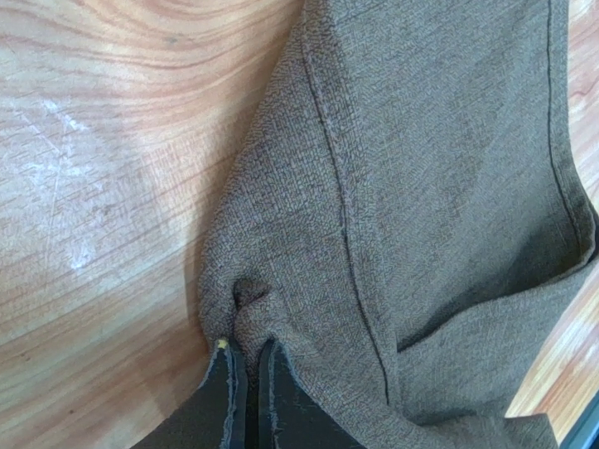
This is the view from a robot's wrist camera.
(1) In which direction and by how much should the end effector translate sideways to align with the cloth @ [405, 233], in centimetres? A rough figure will do.
Solution: 6 to the right
(2) What is the depth gap between the gripper fingertips and the cloth @ [405, 233], along the approach direction only, in centimetres? A rough figure will do.
Solution: 6
